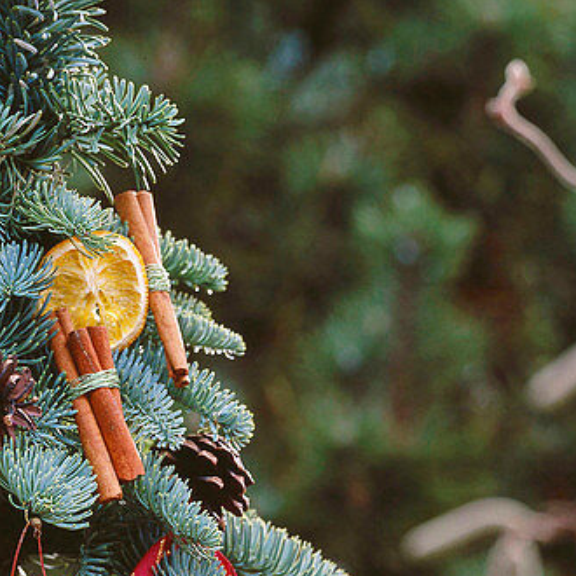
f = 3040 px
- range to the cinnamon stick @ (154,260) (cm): 117.1
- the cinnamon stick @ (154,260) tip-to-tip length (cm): 7.9
